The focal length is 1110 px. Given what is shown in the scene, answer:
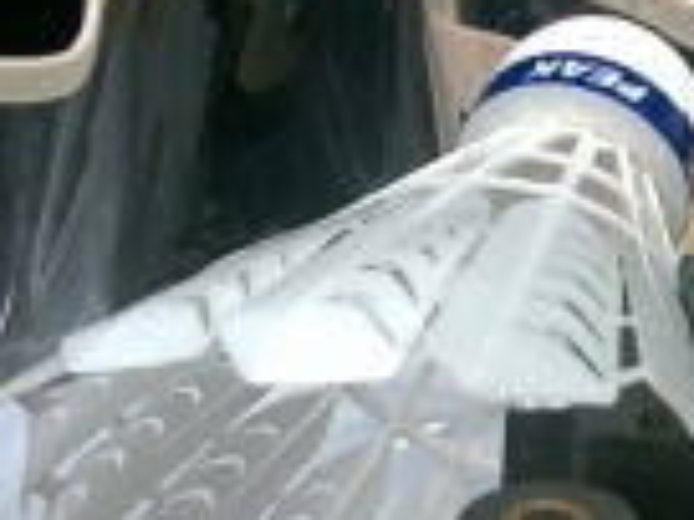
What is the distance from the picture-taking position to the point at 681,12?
0.247 m

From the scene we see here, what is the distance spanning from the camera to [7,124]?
0.308 m

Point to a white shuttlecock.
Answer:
[390,313]

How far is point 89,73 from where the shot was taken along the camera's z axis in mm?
299

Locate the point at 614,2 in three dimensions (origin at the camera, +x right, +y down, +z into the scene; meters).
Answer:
(0.064, -0.062, 0.265)

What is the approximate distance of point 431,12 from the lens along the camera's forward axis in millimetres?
323

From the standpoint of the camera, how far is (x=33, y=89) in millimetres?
287

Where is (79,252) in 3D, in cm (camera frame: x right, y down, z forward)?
(-7.7, -0.1, 35.8)

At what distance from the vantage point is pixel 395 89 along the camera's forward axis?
0.351 m

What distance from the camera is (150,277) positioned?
1.239 ft

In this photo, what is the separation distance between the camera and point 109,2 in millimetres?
321
